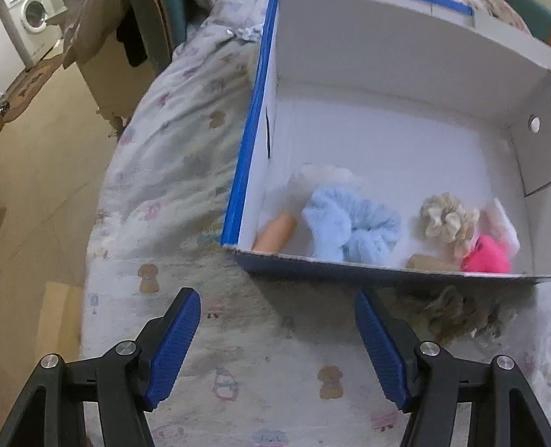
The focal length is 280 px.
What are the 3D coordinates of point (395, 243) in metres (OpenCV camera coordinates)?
(0.099, 0.017, 0.220)

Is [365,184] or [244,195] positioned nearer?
[244,195]

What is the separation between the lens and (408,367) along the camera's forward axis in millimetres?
66

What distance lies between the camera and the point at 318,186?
219 mm

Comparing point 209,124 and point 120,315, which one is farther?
point 209,124

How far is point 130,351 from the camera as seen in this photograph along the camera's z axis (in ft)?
0.231

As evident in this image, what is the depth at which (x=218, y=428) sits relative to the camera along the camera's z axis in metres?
0.169

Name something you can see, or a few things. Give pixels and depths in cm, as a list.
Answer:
- light blue scrunchie (349, 226): 20.3 cm
- orange tube (276, 232): 22.6 cm
- bare floor (37, 175): 91.8 cm
- draped chair (147, 11): 36.3 cm
- cream scrunchie (447, 218): 22.4 cm
- white cardboard box (394, 120): 28.1 cm

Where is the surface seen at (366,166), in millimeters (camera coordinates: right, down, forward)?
(90, -56, 264)

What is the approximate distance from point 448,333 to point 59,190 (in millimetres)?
1237

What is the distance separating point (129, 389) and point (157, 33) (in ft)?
1.851

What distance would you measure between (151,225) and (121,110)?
86.0 centimetres

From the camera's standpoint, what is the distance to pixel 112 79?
70.7 centimetres

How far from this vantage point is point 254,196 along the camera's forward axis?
0.594ft

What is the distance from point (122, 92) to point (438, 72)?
903 millimetres

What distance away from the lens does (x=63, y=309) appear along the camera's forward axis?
1.767 ft

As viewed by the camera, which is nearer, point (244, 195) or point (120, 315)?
point (244, 195)

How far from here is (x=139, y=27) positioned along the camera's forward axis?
0.404 meters
